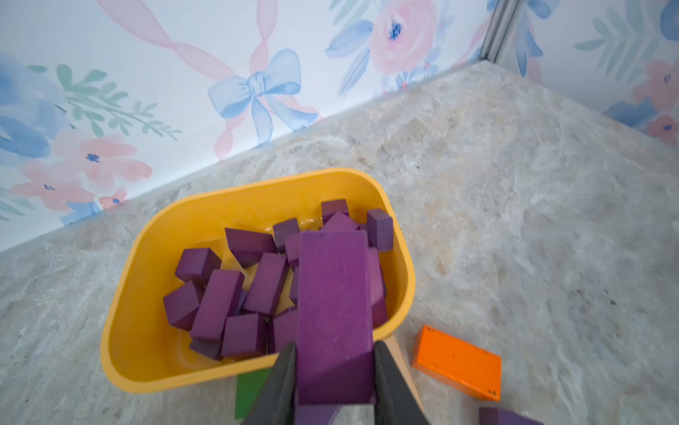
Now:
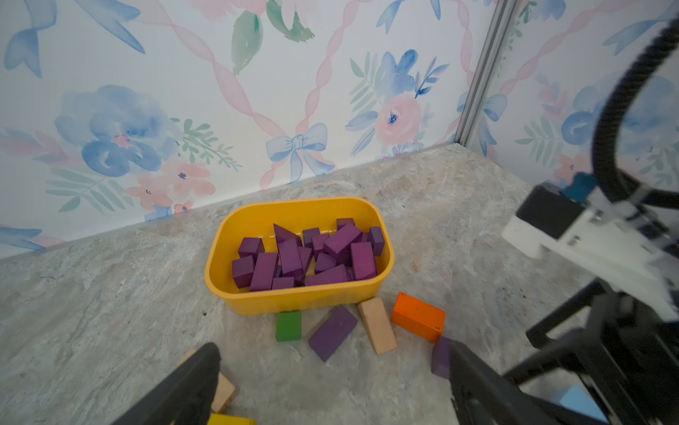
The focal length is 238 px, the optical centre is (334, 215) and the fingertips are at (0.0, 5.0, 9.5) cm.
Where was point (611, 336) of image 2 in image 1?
out of view
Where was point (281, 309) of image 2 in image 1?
[242, 373]
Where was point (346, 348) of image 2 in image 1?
[346, 421]
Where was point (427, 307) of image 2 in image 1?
[471, 352]
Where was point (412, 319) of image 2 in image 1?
[448, 376]
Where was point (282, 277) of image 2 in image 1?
[241, 315]
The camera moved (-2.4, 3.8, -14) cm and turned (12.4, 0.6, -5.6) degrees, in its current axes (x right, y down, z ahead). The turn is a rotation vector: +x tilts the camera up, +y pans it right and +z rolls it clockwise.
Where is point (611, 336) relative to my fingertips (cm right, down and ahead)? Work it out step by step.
Match in image 1: out of view, so can't triangulate
Depth by eye ≈ 12.3 cm
Right of the camera ≈ 14.3 cm
Down from the camera ≈ 5.8 cm
From the fingertips = (right, down, depth) − fingertips = (14.3, 5.8, 12.3) − (0.0, 5.0, 9.5) = (14.3, 0.8, 2.8) cm
Between the fingers? no
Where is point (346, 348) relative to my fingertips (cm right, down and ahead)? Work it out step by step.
Match in image 1: (346, 421)
Lens distortion: small
With the camera's turn undone = (346, 421) rotated by (-12.4, -0.6, 5.6) degrees = (318, 534)
Parallax in y = 534 − 348 = 186 px
Pixels from centre = 534 − 215 = 319 px
Depth = (focal length × move down − pixels from centre × move ahead) ÷ parallax = (238 × 3.8 − 319 × (-14)) ÷ 186 = (904.4 − (-4466)) ÷ 186 = 5370.4 ÷ 186 = 28.9 cm
Right of the camera ≈ 1.4 cm
Down from the camera ≈ 15.1 cm
From the fingertips = (right, down, depth) − fingertips = (1.4, 15.1, 28.9) − (0.0, 5.0, 9.5) = (1.4, 10.1, 19.4) cm
Between the fingers? no
